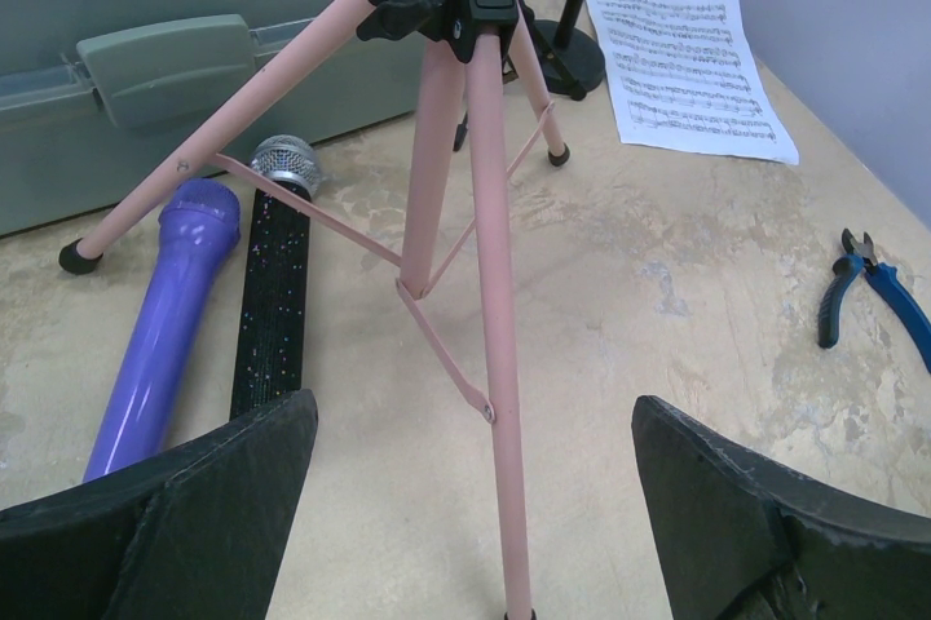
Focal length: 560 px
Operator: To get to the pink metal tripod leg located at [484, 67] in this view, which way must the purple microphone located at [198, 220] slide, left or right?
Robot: right
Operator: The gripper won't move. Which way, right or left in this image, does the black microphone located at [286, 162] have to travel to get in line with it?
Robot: right
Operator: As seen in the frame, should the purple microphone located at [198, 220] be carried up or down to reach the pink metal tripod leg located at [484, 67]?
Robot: up
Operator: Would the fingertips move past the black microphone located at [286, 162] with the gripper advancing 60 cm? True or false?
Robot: true
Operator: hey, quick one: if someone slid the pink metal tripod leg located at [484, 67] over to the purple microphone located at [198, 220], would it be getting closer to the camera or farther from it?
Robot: farther
